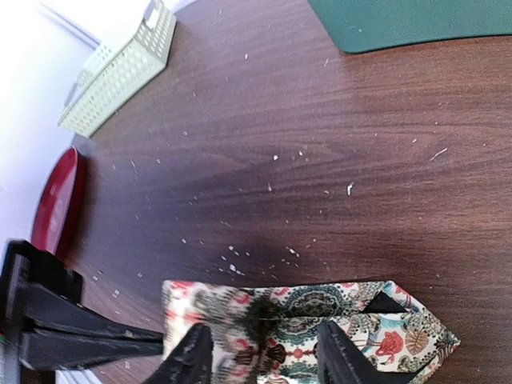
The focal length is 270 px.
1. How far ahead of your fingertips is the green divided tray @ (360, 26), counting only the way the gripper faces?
That'd be 14.2 cm.
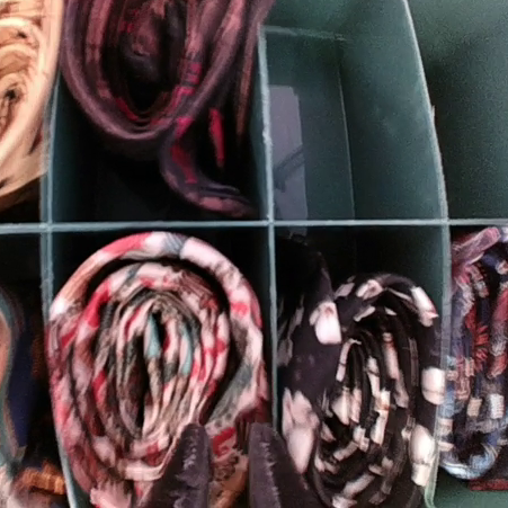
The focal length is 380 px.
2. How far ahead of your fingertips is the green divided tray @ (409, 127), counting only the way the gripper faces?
That'd be 6.8 cm.
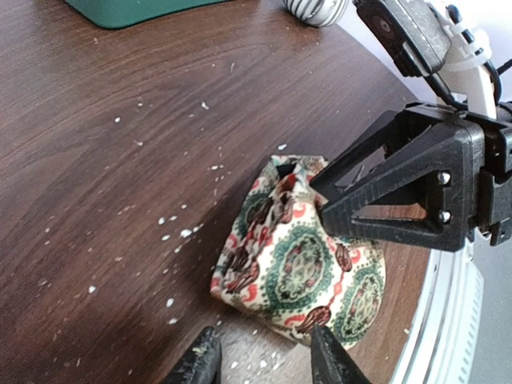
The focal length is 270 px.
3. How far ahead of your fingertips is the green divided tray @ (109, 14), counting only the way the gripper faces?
That'd be 15.7 cm.
